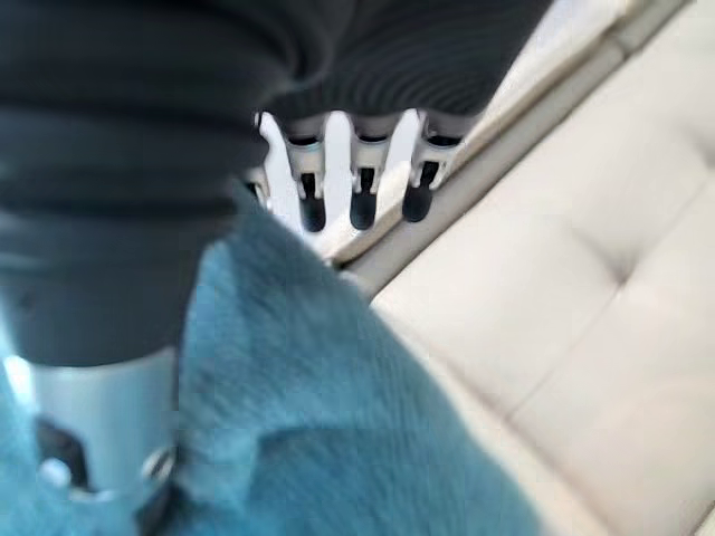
Depth reading at the spot at (637, 471) (centimeters)? Tell me briefly.
Answer: About 33.6 cm.
Estimate how far from the lens the spot at (482, 296) is. (in centimeters) Tell me briefly.
Answer: About 41.4 cm from the camera.
Going by depth from the camera, is the spot at (572, 225) the nearer one relative to the spot at (241, 413)?
Answer: no
Quick one: depth of the spot at (644, 355) (centimeters)? Tell me briefly.
Answer: Close to 37.2 cm.
Depth of the spot at (277, 477) from the viewer (centimeters)? Tell me briefly.
Answer: 7.9 cm, roughly.
